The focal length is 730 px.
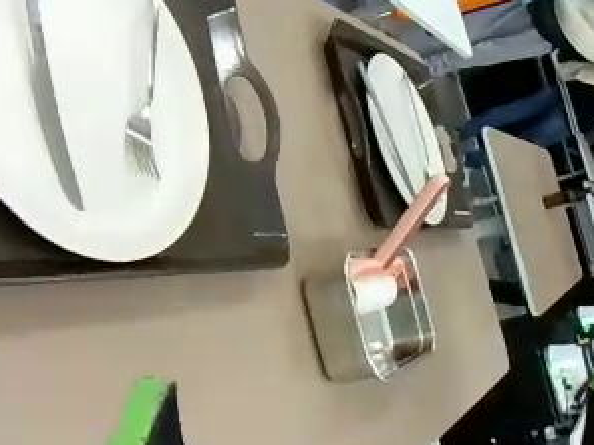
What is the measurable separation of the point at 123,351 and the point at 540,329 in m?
1.926

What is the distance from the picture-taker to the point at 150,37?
0.561 meters

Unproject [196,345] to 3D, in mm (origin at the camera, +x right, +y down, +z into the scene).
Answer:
(-76, 91, 539)

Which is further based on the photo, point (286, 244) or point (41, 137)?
point (286, 244)

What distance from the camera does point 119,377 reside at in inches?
18.16

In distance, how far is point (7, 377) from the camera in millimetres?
384

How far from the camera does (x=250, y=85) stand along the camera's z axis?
2.369ft

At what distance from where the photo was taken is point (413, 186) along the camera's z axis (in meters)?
1.004

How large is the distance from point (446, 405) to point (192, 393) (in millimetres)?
494

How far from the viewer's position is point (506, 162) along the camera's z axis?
2.249 metres

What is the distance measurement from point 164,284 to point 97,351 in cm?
8.9

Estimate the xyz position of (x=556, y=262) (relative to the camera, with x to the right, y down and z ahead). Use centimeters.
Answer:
(93.1, 15.1, 252.1)

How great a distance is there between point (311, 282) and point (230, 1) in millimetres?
281

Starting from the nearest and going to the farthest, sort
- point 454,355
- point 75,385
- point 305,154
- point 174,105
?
point 75,385, point 174,105, point 305,154, point 454,355

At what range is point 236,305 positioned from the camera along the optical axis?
1.959ft

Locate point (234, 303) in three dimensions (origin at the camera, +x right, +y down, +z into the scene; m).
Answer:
(-0.051, 0.066, 0.594)

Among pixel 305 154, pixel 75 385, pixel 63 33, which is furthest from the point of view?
pixel 305 154

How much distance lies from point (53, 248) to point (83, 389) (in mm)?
88

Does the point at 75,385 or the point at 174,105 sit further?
the point at 174,105

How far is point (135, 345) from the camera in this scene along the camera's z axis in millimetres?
482

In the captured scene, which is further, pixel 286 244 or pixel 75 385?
pixel 286 244

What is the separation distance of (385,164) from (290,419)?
0.433 meters

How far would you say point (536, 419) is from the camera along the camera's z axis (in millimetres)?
2092
